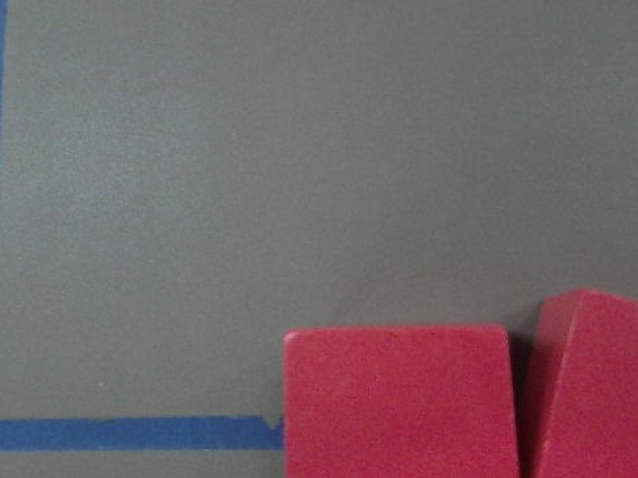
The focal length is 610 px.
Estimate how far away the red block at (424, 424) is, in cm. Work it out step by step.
True size ≈ 5.3 cm
Edge pixels: (285, 426), (513, 423)
Apparent size = √((513 - 285)² + (426 - 423)²) = 228 px
Distance = focal length · true size / apparent size = 610 · 5.3 / 228 = 14.2 cm
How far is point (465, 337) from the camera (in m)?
0.144
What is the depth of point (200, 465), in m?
0.190
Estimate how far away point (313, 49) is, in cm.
20.7
